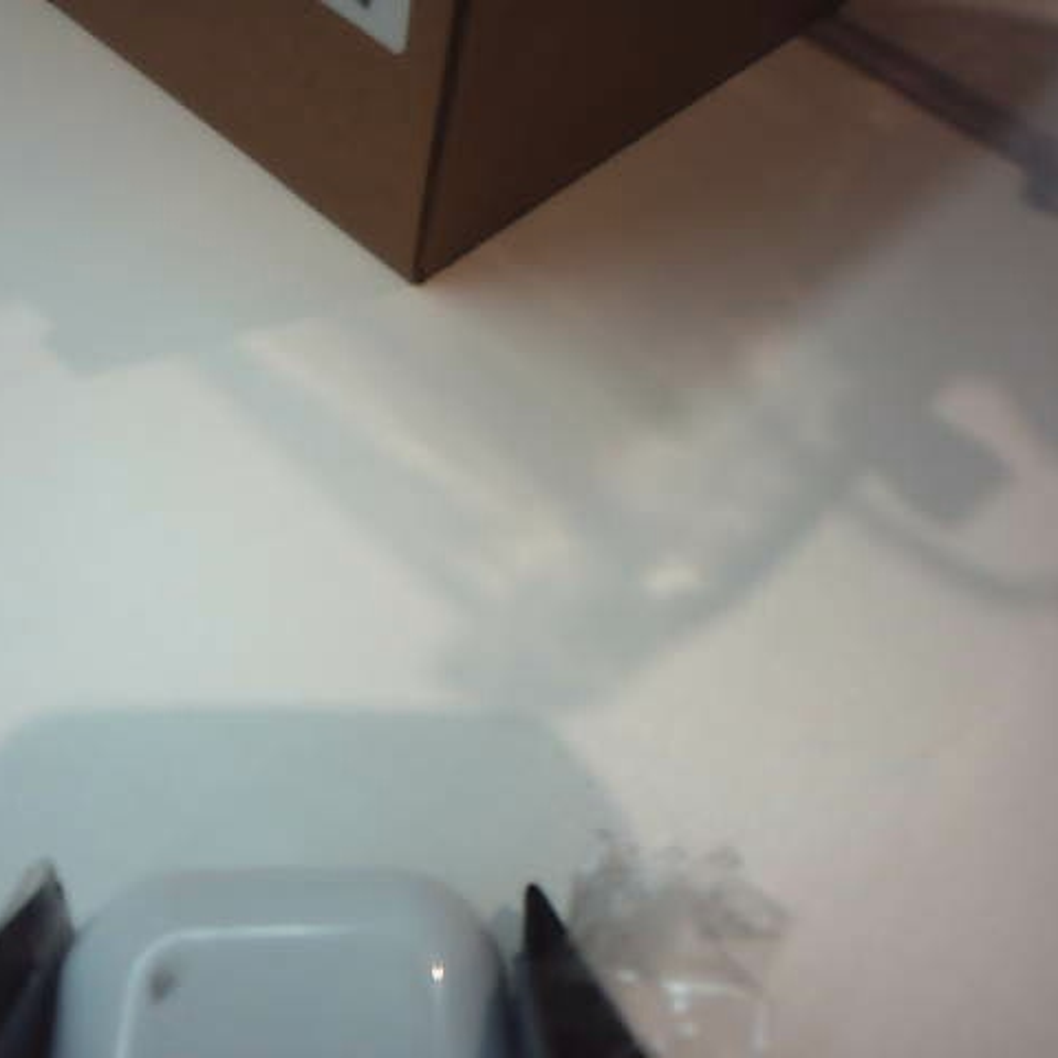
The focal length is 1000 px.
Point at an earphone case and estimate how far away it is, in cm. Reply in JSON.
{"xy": [281, 966], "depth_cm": 8.9}
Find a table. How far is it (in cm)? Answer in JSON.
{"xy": [65, 549], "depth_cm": 13.1}
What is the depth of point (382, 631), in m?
0.131
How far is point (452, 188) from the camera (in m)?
0.154
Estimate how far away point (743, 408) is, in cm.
16.0
